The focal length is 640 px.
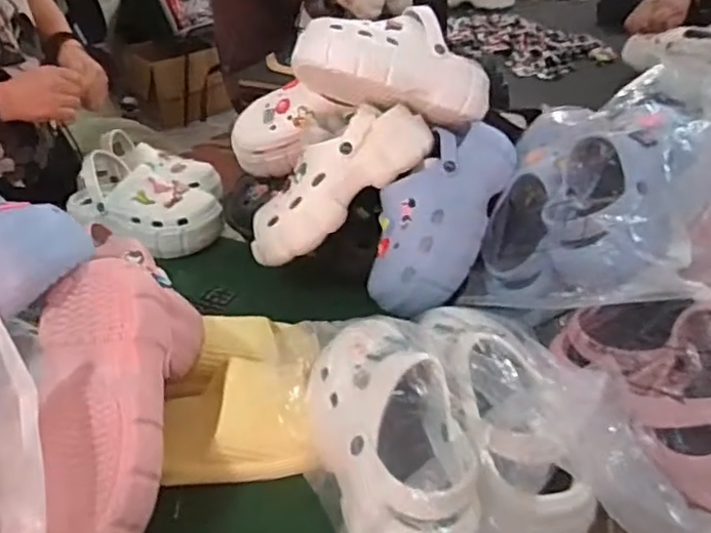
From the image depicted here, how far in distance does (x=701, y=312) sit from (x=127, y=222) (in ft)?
2.483

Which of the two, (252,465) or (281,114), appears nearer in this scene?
(252,465)

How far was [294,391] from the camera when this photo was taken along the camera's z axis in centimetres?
63.1

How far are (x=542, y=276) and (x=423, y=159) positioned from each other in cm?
19.7

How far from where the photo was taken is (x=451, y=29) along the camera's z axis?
5.493 feet

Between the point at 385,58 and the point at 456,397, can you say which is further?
the point at 385,58

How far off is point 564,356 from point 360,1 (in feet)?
4.820

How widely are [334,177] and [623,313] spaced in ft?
1.151

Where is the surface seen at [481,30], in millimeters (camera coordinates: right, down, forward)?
(325, -619, 1639)

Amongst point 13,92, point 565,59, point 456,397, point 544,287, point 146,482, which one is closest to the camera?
point 146,482

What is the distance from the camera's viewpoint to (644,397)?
1.907ft

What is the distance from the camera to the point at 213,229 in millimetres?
1002

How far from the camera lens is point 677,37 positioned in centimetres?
113.0

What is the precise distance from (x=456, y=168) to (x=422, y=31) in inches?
7.30

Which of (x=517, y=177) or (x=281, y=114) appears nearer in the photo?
(x=517, y=177)

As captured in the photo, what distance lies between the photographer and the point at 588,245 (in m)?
0.660

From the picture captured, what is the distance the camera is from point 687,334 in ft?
1.981

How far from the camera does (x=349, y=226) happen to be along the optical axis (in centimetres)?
89.3

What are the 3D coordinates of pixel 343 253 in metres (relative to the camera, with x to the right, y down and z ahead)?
(-0.019, -0.022, 0.902)

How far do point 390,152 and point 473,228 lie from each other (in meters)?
0.135

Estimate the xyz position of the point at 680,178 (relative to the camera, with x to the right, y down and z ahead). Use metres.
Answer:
(0.343, -0.097, 0.702)

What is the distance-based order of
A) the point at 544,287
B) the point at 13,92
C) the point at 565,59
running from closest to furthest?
the point at 544,287 → the point at 13,92 → the point at 565,59

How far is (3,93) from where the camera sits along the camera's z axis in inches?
34.02
